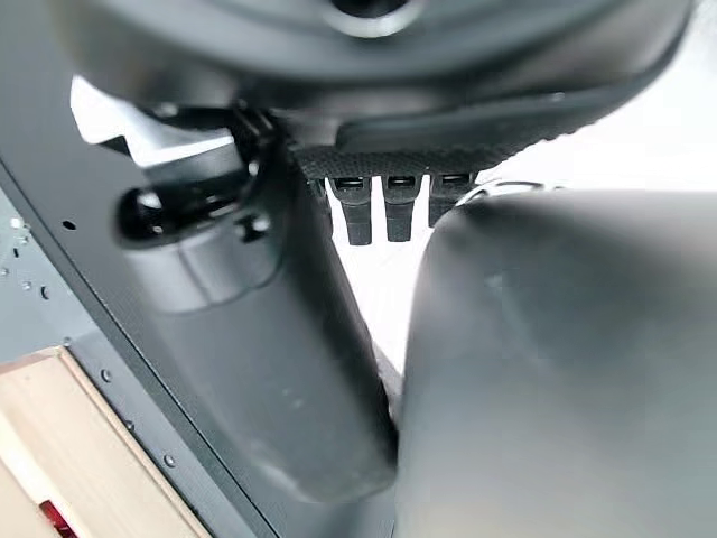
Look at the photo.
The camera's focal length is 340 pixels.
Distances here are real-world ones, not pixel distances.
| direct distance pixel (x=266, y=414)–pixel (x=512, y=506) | 2 inches. |
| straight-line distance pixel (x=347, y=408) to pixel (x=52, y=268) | 14 inches. |
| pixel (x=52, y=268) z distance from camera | 12 inches. |
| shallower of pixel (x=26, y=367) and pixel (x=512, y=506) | Pixel (x=512, y=506). |
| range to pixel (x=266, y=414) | 3 inches. |
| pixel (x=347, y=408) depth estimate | 3 inches. |
